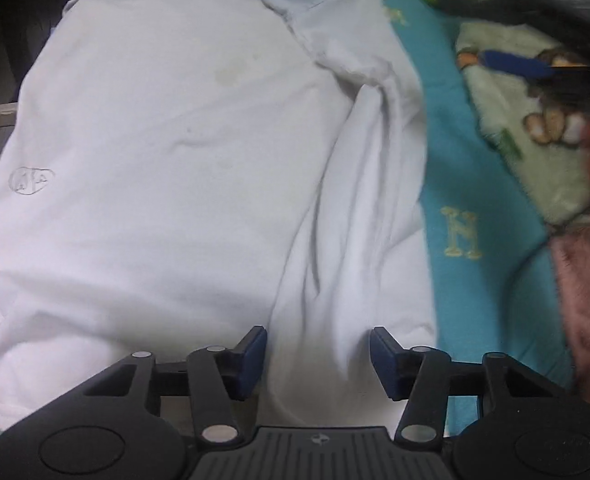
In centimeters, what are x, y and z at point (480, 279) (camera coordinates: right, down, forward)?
(14.8, 3.1, 24.3)

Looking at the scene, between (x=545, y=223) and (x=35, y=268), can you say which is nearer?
(x=35, y=268)

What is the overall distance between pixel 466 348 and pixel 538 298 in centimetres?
12.5

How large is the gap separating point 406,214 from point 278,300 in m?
0.106

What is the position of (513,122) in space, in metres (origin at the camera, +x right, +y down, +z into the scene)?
(0.259, -0.146, 0.331)

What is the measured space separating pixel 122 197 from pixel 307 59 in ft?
0.597

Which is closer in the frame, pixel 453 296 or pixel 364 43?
pixel 453 296

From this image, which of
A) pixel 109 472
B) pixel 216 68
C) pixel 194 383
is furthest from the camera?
pixel 216 68

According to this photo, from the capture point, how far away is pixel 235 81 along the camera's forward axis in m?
0.226

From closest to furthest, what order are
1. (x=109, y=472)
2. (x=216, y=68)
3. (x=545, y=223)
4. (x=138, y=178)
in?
(x=109, y=472) → (x=138, y=178) → (x=216, y=68) → (x=545, y=223)

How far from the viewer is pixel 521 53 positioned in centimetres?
35.9

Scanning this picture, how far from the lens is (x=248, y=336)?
0.129m

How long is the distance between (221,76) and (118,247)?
0.475 feet

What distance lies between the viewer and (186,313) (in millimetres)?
150

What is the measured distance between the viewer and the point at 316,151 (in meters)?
0.219

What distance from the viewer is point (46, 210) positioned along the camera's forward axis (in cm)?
14.7

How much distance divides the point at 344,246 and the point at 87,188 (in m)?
0.145

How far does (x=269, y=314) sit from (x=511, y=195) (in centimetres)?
29.5

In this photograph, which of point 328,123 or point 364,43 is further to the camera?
point 364,43

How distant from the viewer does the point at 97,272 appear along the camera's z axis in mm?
142

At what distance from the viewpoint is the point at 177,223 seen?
0.556 feet

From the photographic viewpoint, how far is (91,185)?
0.529ft

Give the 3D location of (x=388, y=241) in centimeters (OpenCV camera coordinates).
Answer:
(5.5, 0.1, 19.7)
